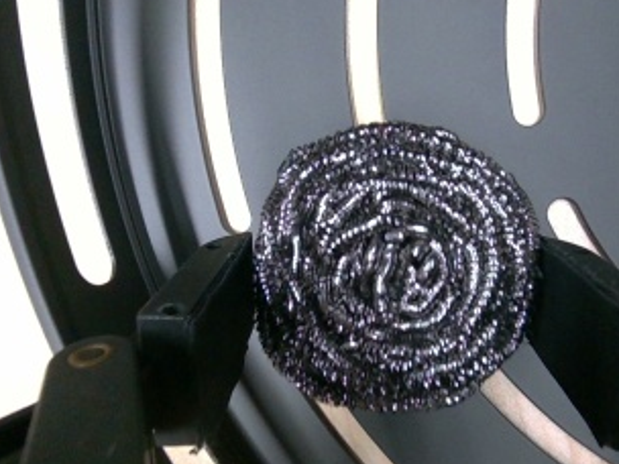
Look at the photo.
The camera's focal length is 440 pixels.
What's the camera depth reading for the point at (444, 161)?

Relative to the camera, the point at (444, 161) sits at a depth of 7.2cm.

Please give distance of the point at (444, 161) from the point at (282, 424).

The point at (444, 161) and the point at (282, 424) are 9.4cm apart.

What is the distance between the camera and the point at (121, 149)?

Seen from the camera, the point at (121, 149) lies at a depth of 12.3cm.

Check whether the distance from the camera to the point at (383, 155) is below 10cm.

Yes.

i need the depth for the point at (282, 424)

The point at (282, 424) lies at roughly 13.0cm from the camera.

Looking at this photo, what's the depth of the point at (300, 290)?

Judging by eye, the point at (300, 290) is 7.7cm from the camera.

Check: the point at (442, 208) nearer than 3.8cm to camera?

No.

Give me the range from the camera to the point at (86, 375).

The estimated depth of the point at (86, 375) from the camera is 6.1cm.

